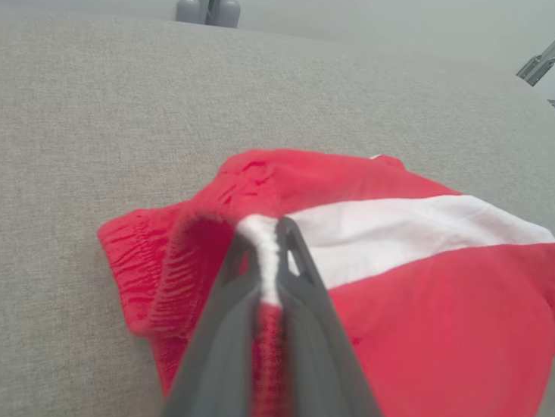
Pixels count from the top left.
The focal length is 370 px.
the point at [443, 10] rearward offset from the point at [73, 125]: 58.4 cm
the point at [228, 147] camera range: 25.9 cm
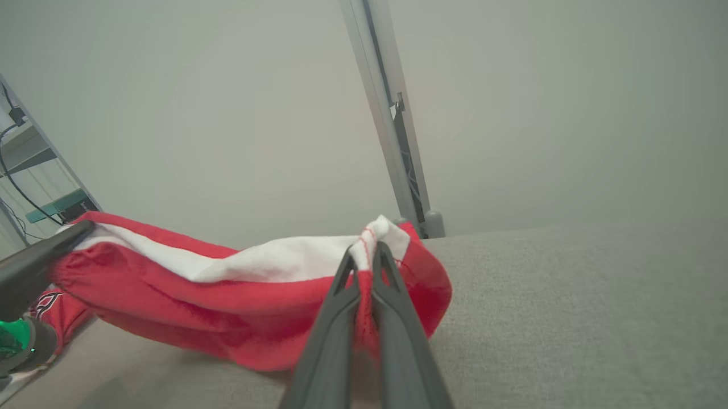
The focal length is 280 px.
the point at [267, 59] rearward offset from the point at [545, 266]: 30.1 cm
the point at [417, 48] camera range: 48.3 cm
